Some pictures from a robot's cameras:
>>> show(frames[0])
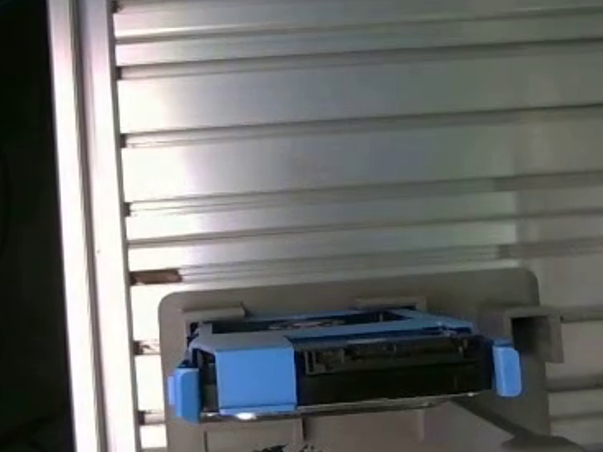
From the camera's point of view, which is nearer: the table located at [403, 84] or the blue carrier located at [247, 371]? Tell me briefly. the blue carrier
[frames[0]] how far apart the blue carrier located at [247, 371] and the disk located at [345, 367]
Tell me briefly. Looks like 3.4 centimetres.
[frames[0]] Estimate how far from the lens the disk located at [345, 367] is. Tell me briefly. I'd estimate 22.1 centimetres.
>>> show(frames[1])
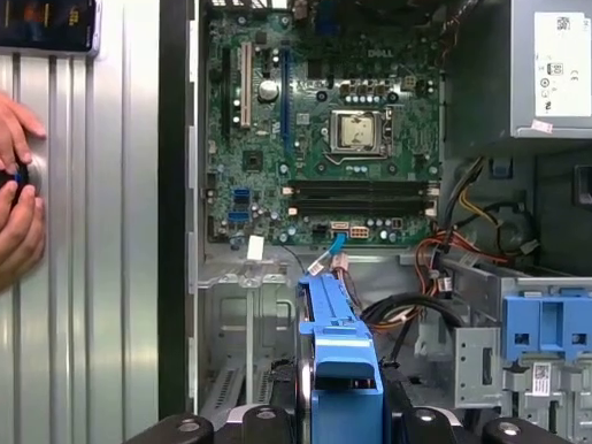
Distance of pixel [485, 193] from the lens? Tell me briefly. Depth: 49.3 centimetres.
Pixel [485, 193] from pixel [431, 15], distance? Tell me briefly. My estimate is 19.8 centimetres.
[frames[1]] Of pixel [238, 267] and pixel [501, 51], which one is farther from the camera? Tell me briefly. Pixel [238, 267], by depth.
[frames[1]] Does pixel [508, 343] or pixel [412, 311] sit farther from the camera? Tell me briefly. Looks like pixel [412, 311].
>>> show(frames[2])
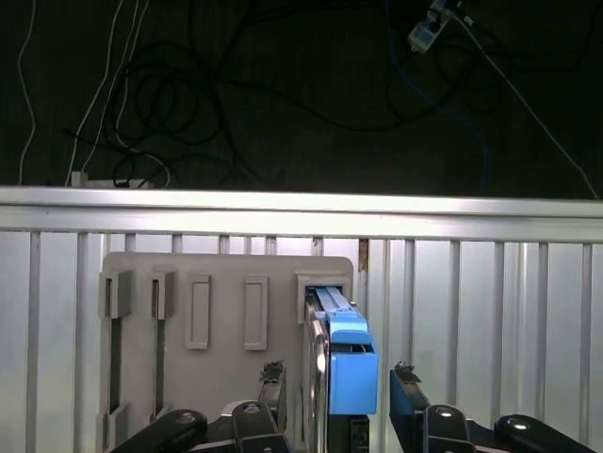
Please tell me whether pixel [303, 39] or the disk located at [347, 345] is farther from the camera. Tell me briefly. Pixel [303, 39] is farther.
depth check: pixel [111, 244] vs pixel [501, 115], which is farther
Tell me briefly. Pixel [501, 115] lies farther out.
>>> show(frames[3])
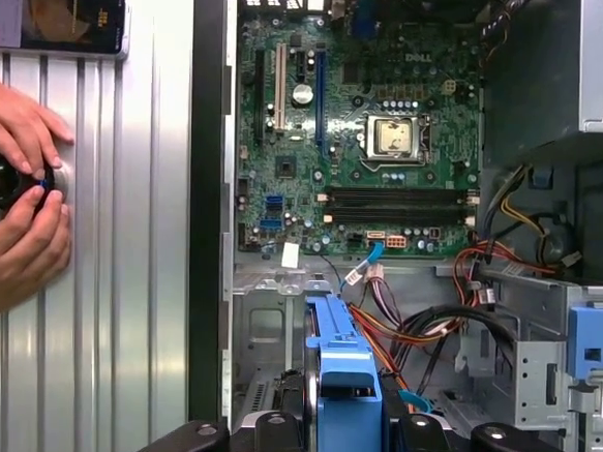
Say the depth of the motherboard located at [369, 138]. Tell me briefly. Somewhere near 41.9 centimetres.
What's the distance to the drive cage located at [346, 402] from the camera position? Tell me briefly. Around 12.8 centimetres.
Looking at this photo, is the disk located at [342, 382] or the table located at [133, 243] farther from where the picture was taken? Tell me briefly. The table, I'd say.
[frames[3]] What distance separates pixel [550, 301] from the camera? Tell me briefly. 29.1 centimetres.
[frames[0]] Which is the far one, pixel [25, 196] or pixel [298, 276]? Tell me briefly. My answer is pixel [25, 196].
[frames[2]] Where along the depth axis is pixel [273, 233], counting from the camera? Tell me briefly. It's 32.0 centimetres away.
